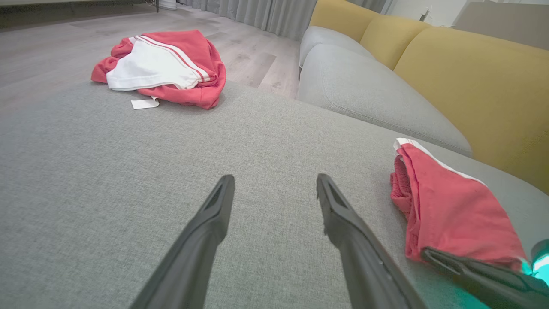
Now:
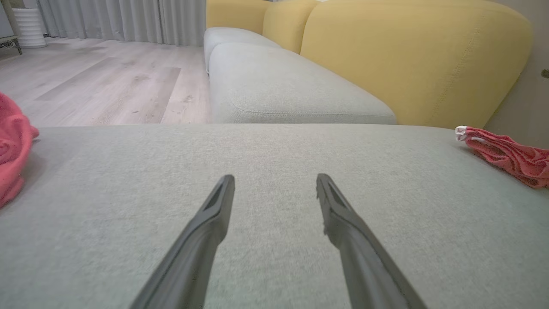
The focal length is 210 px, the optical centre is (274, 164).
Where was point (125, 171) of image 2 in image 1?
[270, 113]
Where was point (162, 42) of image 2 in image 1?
[265, 29]
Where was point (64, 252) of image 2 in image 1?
[247, 140]
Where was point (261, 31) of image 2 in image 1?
[360, 40]
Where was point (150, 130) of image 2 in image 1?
[277, 95]
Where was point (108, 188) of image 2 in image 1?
[263, 119]
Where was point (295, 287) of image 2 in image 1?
[366, 202]
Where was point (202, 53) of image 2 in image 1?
[297, 47]
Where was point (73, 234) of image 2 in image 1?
[250, 133]
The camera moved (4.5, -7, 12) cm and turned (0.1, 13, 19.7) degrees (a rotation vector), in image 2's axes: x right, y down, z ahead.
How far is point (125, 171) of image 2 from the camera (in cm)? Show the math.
Same point in image 1: (270, 113)
Lens distortion: small
Corrected for the turn = (270, 113) rotated by (-0.1, -13, -19.7) degrees = (204, 124)
Parallax in x = 204 - 125 = 79 px
Pixels from centre = 204 - 274 = -70 px
Depth = (focal length × move right - pixels from centre × move ahead) / parallax = (210 × 4.5 - (-70) × 12) / 79 = (945 - (-840)) / 79 = 1785 / 79 = 22.6 cm
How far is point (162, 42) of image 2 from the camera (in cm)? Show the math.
Same point in image 1: (265, 29)
Lens distortion: small
Corrected for the turn = (265, 29) rotated by (-0.1, -13, -19.7) degrees = (168, 41)
Parallax in x = 168 - 162 = 6 px, too small to triangulate
Estimated depth ≈ 294.9 cm
